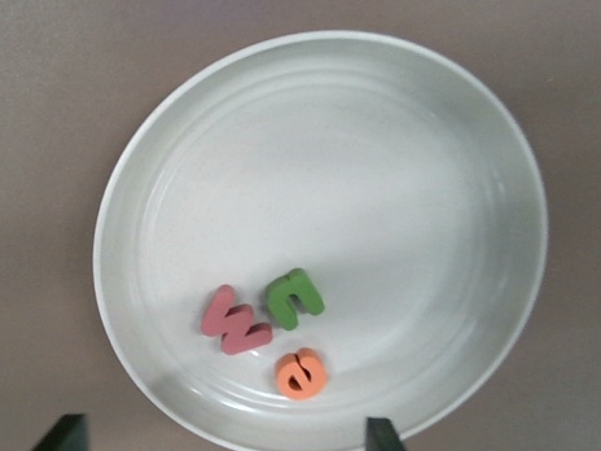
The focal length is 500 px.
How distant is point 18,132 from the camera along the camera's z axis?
20.6 centimetres

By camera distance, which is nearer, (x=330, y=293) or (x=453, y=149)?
(x=453, y=149)

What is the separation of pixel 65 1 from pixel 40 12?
0.01 m

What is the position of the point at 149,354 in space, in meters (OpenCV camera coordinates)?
(-0.070, 0.060, 0.226)

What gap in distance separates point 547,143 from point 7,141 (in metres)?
0.24

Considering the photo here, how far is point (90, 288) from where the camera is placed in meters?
0.23

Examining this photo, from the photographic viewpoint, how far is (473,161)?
0.739 feet

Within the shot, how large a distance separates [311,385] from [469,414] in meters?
0.10

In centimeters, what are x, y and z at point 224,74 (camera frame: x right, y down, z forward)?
(-2.9, -5.8, 19.4)

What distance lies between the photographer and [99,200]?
220 millimetres

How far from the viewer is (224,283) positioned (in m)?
0.23

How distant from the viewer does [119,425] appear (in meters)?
0.26

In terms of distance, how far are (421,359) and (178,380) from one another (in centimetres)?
12.3

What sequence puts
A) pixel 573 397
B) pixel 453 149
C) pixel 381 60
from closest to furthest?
pixel 381 60
pixel 453 149
pixel 573 397

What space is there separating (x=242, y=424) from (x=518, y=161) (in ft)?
0.58

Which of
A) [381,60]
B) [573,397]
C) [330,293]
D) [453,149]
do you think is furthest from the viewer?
[573,397]

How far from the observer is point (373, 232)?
23.8cm

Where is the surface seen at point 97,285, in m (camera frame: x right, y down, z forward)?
(-0.084, 0.025, 0.201)

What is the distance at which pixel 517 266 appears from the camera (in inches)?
9.35

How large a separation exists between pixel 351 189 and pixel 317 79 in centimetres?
5.1

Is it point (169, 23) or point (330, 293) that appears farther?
point (330, 293)

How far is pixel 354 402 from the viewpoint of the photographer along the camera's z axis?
25.9 centimetres

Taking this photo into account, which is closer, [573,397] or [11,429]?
[11,429]
